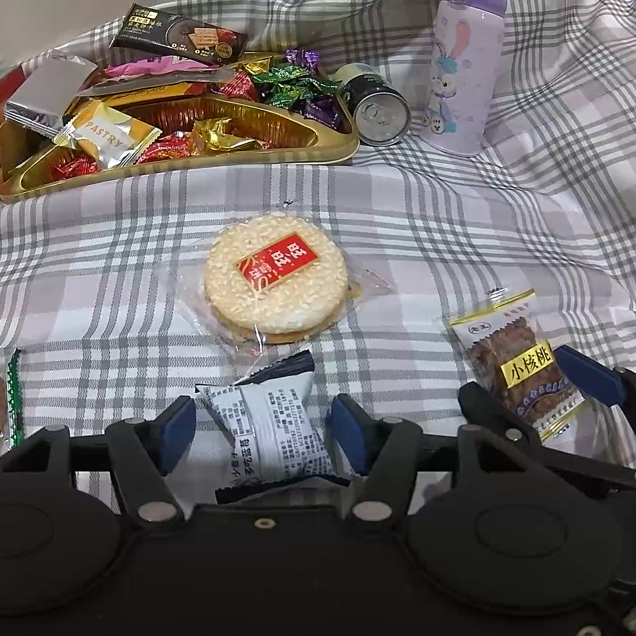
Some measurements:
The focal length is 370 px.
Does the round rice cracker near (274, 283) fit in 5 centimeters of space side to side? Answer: no
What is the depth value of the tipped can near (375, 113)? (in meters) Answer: around 0.268 meters
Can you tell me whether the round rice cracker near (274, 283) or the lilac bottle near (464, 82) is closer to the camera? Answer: the round rice cracker
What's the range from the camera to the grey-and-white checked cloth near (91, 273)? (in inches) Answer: around 8.1 inches
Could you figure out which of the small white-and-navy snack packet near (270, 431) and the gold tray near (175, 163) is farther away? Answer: the gold tray
